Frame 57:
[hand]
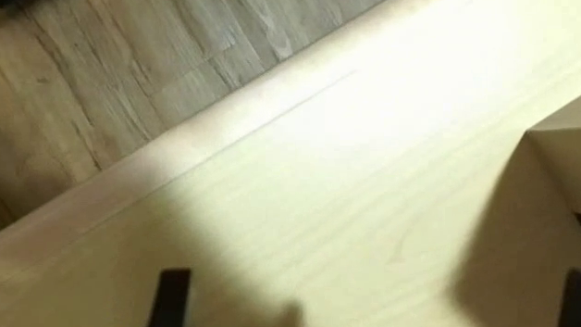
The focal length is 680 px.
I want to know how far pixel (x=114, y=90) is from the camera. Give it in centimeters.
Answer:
approximately 113.3 cm
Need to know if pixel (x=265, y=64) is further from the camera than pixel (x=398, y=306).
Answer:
yep
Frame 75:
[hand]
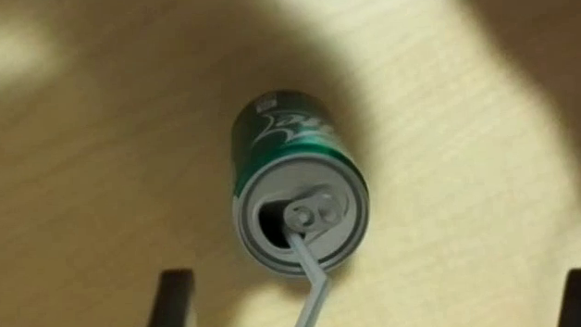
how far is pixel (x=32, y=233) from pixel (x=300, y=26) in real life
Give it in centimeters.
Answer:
approximately 18.6 cm
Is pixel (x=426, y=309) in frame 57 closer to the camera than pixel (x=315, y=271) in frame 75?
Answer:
nope
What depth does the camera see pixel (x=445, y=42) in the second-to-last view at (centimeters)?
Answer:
approximately 39.8 cm
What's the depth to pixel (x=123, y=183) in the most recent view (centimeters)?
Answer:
approximately 37.0 cm
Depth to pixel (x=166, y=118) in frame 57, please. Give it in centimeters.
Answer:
approximately 114.3 cm
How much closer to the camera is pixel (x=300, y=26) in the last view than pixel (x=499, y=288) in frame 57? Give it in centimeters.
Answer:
5.5 cm
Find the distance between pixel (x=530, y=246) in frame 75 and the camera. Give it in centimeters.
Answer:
approximately 40.2 cm
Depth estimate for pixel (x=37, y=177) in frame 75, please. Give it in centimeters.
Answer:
approximately 36.5 cm
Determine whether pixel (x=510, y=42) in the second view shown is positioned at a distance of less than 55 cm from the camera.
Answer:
yep
